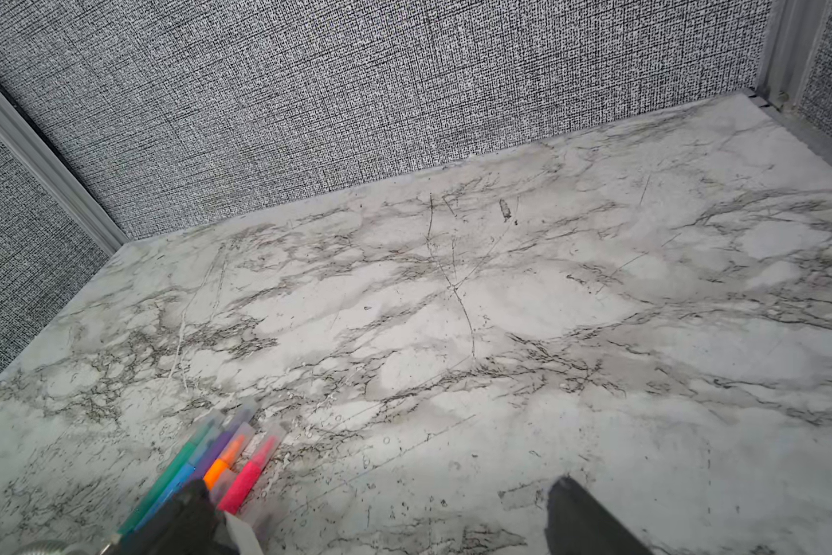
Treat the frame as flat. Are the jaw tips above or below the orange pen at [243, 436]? below
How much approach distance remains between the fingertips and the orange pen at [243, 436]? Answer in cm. 20.1
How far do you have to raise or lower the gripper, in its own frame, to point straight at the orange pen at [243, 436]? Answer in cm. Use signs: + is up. -18.9
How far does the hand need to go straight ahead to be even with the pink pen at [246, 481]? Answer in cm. 15.8
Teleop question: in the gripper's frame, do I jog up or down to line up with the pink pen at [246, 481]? down
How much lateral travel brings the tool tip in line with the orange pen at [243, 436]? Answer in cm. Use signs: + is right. -13.4
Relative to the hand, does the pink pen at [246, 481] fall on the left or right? left
